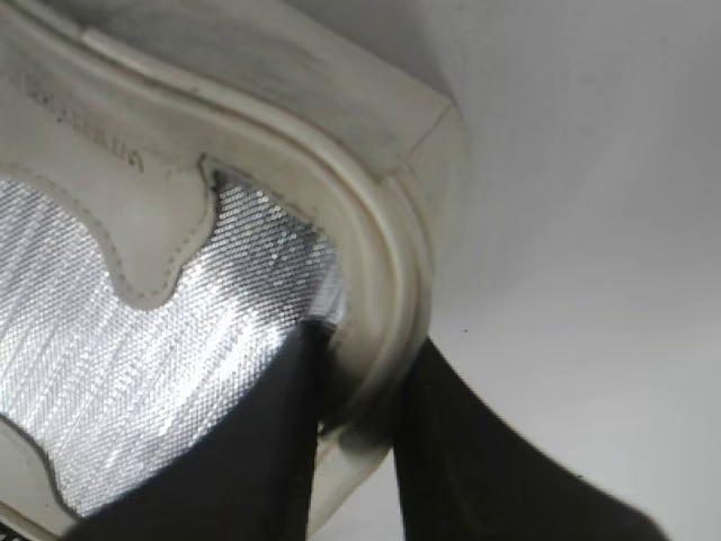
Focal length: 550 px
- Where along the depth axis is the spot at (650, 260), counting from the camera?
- about 0.210 meters
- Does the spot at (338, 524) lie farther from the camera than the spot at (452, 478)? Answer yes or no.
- yes
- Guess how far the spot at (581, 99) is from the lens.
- about 0.202 meters
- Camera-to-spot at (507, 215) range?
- about 0.217 meters
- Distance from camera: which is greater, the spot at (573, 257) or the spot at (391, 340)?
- the spot at (573, 257)
